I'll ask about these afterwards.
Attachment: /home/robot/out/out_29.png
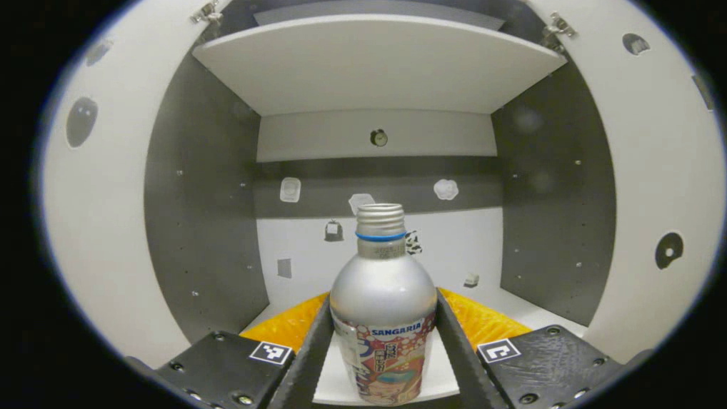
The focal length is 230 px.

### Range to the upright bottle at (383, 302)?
About 98 millimeters.

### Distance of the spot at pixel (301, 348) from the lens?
About 83 millimeters.

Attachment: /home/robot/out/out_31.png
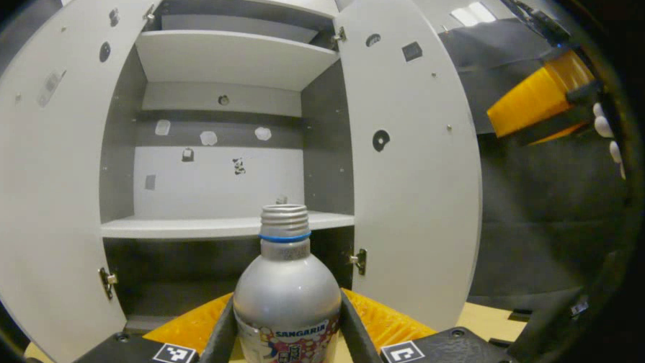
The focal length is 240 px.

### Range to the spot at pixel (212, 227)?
About 326 millimeters.

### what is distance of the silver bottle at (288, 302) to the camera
About 90 millimeters.

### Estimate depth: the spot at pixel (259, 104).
About 641 millimeters.

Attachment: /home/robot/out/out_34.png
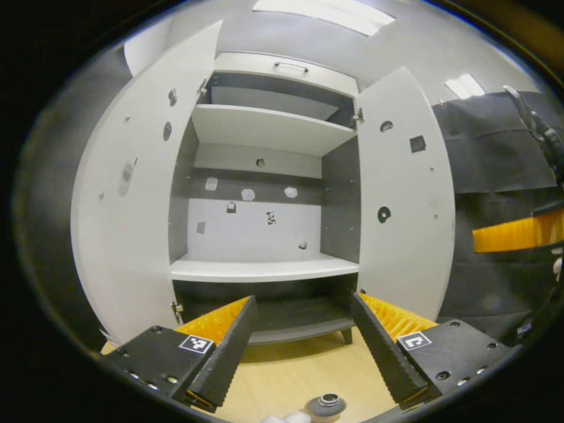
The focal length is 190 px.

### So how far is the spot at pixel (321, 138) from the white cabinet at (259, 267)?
About 482 millimeters.

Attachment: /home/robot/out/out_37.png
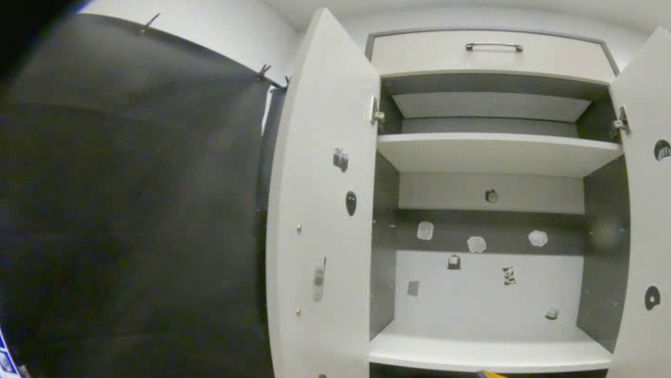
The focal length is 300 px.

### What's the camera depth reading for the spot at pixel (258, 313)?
About 1034 millimeters.

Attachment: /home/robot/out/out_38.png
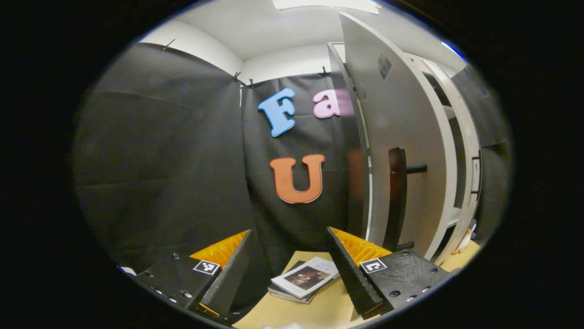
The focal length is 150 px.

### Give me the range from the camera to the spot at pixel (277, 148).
About 870 millimeters.

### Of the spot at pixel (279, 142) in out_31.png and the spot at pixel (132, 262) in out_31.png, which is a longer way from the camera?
The spot at pixel (279, 142) in out_31.png.

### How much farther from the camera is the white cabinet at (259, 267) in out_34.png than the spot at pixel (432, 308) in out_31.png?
191 millimeters.

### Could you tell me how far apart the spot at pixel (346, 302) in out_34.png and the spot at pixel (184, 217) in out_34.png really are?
About 578 millimeters.

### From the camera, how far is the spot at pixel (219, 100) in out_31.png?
About 580 millimeters.

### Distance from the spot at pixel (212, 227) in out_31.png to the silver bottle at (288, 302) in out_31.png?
About 285 millimeters.

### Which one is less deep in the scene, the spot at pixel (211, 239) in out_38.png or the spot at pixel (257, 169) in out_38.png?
The spot at pixel (211, 239) in out_38.png.

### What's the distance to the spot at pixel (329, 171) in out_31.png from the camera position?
About 559 millimeters.

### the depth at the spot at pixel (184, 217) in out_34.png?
About 537 millimeters.

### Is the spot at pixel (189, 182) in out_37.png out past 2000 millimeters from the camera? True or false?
False.

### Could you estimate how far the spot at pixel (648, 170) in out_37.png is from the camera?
About 248 millimeters.

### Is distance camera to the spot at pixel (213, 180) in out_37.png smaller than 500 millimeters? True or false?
False.

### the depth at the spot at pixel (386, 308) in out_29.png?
About 97 millimeters.

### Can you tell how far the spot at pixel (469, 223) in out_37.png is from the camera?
About 657 millimeters.

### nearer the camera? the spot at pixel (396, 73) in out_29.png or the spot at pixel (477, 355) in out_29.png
The spot at pixel (477, 355) in out_29.png.

